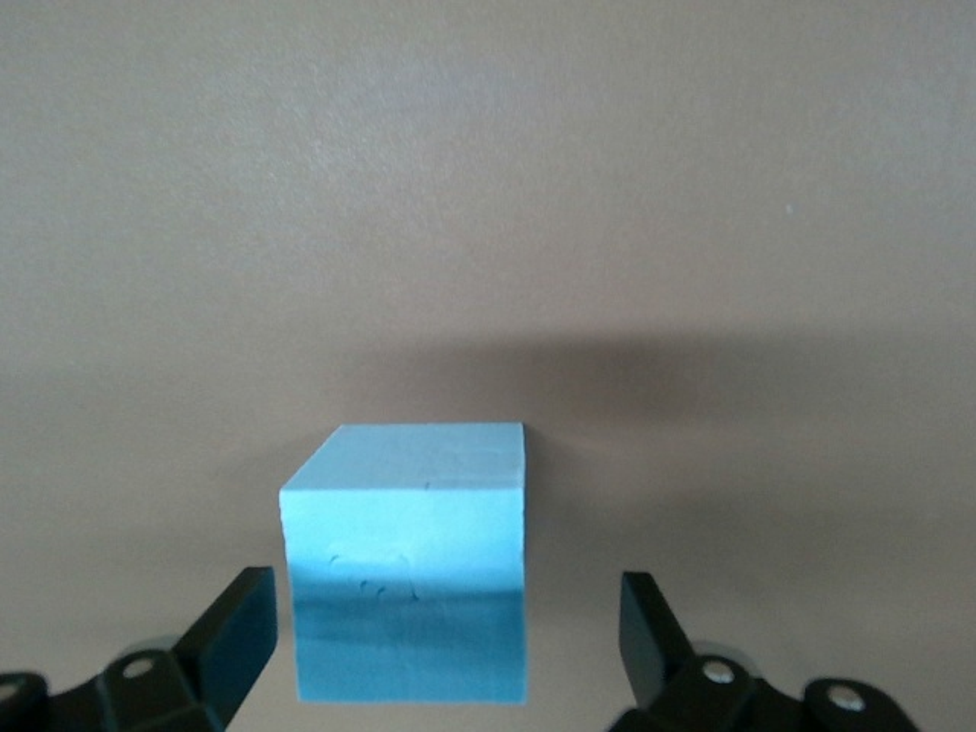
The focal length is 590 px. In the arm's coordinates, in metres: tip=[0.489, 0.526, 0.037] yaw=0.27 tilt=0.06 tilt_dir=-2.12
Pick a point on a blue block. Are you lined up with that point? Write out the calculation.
Blue block: pixel (409, 566)
Spot straight below the gripper: (453, 583)
Offset right in the image ~ -0.007 m
Offset up in the image ~ 0.017 m
Image right, in the arm's axes = (cos(yaw), sin(yaw)) = (cos(0.27), sin(0.27)) = (0.964, 0.267)
Image up, in the arm's axes = (-sin(yaw), cos(yaw)) = (-0.267, 0.964)
Move = offset right * image right + offset up * image up = -0.007 * (0.964, 0.267) + 0.017 * (-0.267, 0.964) = (-0.011, 0.015) m
Goal = tip + move = (0.489, 0.526) + (-0.011, 0.015) = (0.478, 0.541) m
Length of the move = sqrt((-0.011)**2 + 0.015**2) = 0.019 m
Lined up (within 0.02 m)? 0.019 < 0.02, so yes
